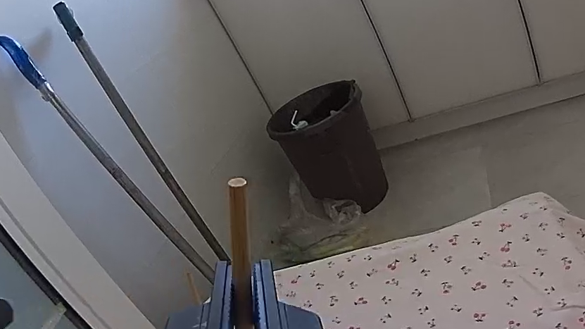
<question>If the cloth @ [524, 301] were knocked straight sideways toward the closer of the photo's left and right edges, which edge would it head for, left or right?</question>
<answer>right</answer>
<question>Which side of centre, right or left, is the only one the part of the cloth @ [524, 301] is absent from?</question>
<answer>left</answer>
